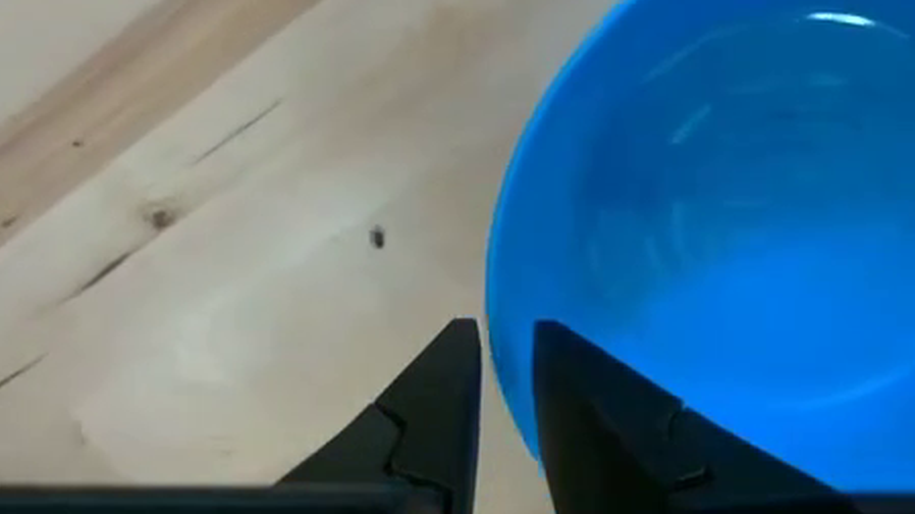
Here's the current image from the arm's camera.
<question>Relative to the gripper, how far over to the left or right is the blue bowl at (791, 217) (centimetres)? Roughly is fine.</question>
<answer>6 cm to the right to line up with the blue bowl at (791, 217).</answer>
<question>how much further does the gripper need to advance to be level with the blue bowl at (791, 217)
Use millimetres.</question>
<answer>Still 36 mm.</answer>
